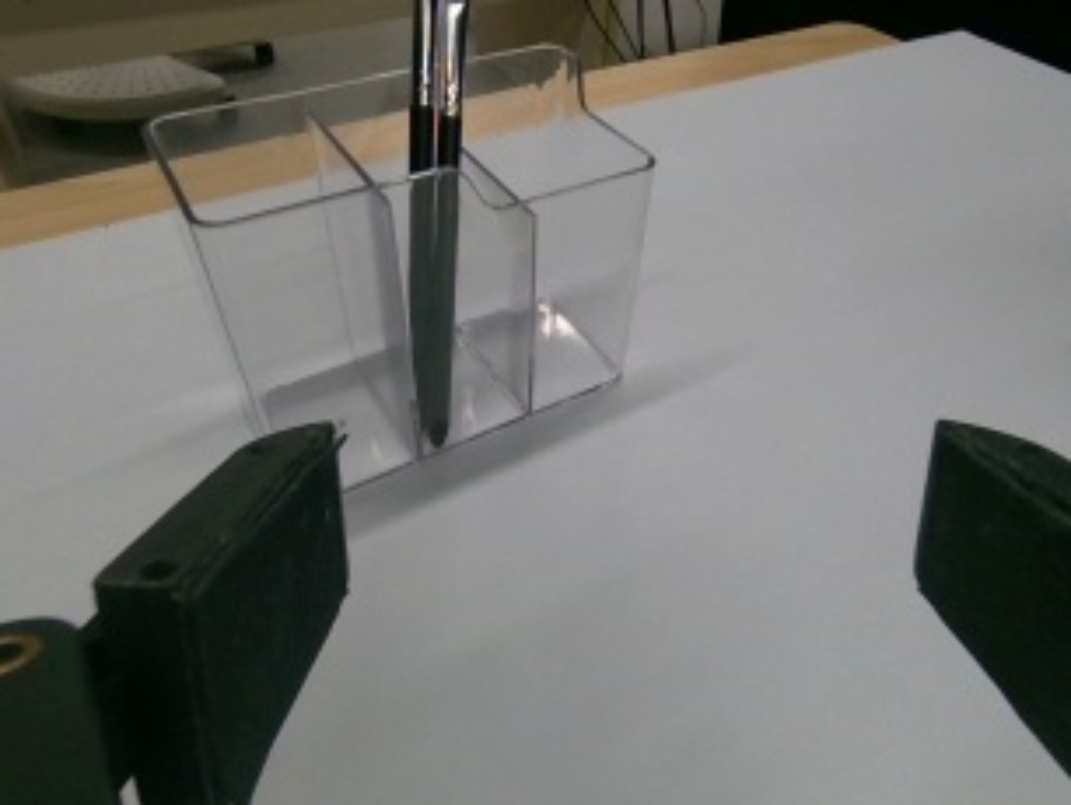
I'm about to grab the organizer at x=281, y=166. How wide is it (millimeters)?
128 mm

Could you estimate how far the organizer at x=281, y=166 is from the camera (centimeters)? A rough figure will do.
22 cm

